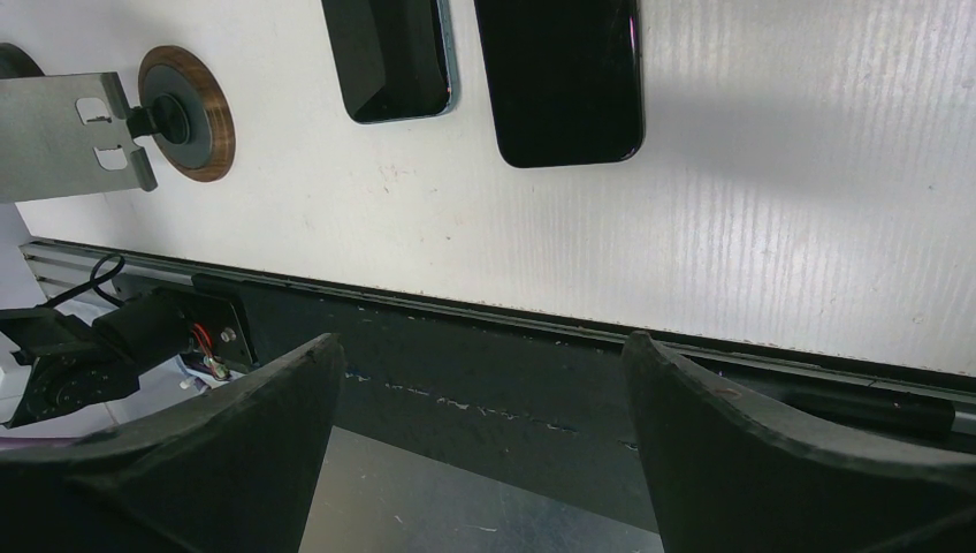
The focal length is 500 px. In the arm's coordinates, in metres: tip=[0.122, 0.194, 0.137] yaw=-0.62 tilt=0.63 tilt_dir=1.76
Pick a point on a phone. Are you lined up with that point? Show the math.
Phone: pixel (561, 46)
Going straight down, the gripper lands at: (604, 219)
Gap right in the image ≈ -0.025 m
Gap up in the image ≈ 0.078 m
Image right, in the arm's axes = (cos(yaw), sin(yaw)) = (cos(-0.62), sin(-0.62)) = (0.814, -0.581)
Image up, in the arm's axes = (-sin(yaw), cos(yaw)) = (0.581, 0.814)
Move = gap right × image right + gap up × image up = -0.025 × (0.814, -0.581) + 0.078 × (0.581, 0.814) = (0.025, 0.078) m
Goal = tip + move = (0.122, 0.194) + (0.025, 0.078) = (0.147, 0.272) m
Length of the move = √(0.025² + 0.078²) = 0.082 m
Lined up (within 0.02 m)? 0.082 ≥ 0.02, so no
